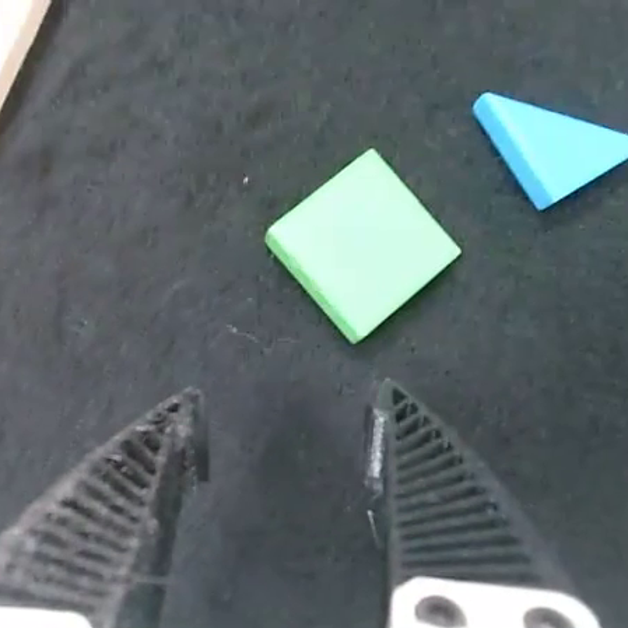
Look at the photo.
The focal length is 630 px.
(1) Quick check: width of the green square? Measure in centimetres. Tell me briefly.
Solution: The green square is approximately 3.7 centimetres in width.
